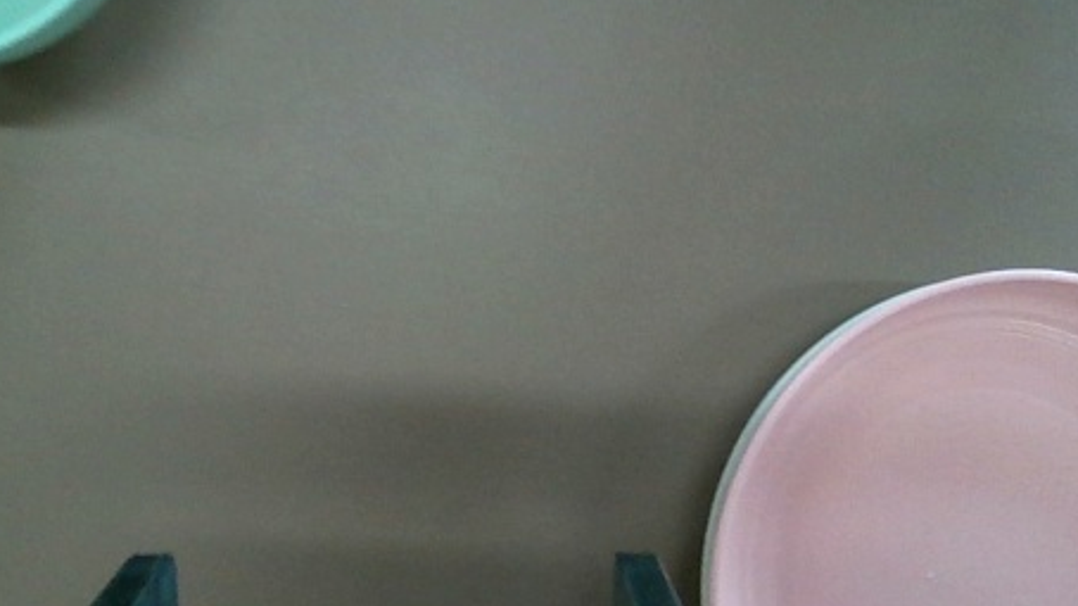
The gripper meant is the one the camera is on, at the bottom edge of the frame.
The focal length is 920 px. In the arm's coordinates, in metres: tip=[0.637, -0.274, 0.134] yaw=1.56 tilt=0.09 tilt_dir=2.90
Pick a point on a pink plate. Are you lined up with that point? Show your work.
Pink plate: at (958, 514)
Going straight down, the gripper lands at: (413, 426)
Error right in the picture ≈ 0.183 m
Error up in the picture ≈ -0.034 m
Picture right, in the arm's axes = (cos(yaw), sin(yaw)) = (cos(1.56), sin(1.56)) = (0.011, 1.000)
Picture up, in the arm's axes = (-sin(yaw), cos(yaw)) = (-1.000, 0.011)
Move = error right · picture right + error up · picture up = 0.183 · (0.011, 1.000) + (-0.034) · (-1.000, 0.011) = (0.036, 0.183) m
Target = tip + move = (0.637, -0.274) + (0.036, 0.183) = (0.673, -0.091) m
Distance to move = √(0.036² + 0.183²) = 0.187 m
Lined up (within 0.02 m)? 0.187 ≥ 0.02, so no
